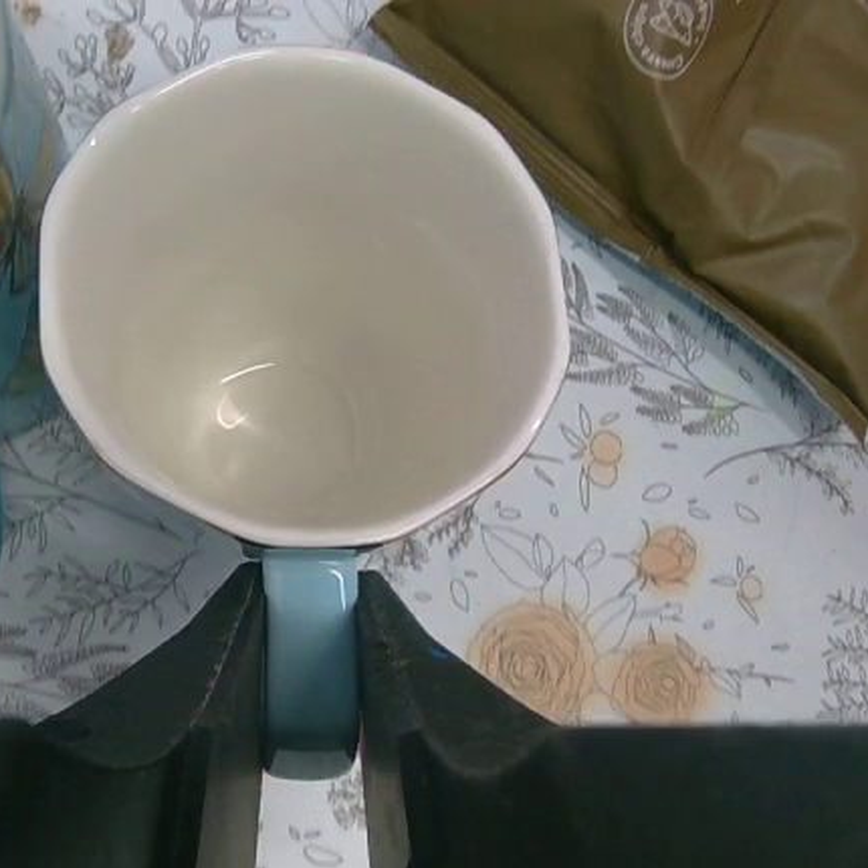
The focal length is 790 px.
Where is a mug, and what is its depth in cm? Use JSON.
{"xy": [305, 332], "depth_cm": 16.7}
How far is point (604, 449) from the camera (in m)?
0.24
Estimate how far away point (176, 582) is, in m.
0.23
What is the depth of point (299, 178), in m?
0.14
